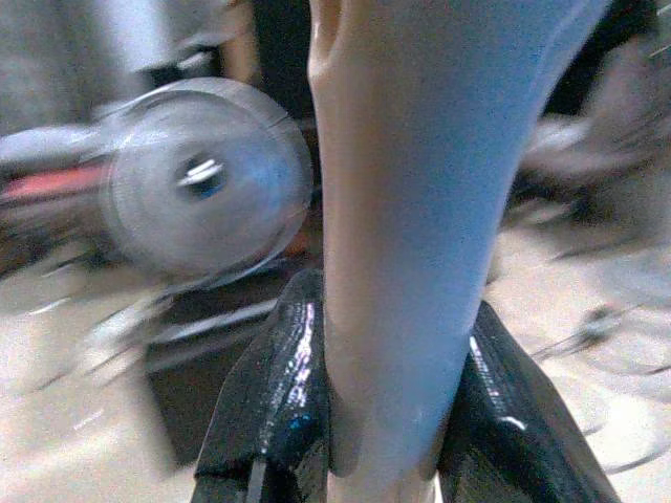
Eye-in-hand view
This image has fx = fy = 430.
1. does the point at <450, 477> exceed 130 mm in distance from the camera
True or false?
false
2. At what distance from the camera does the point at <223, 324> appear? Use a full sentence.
The depth at the point at <223, 324> is 923 mm.
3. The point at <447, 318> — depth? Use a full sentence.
From the viewpoint of this photo, the point at <447, 318> is 55 mm away.
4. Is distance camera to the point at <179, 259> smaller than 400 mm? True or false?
false
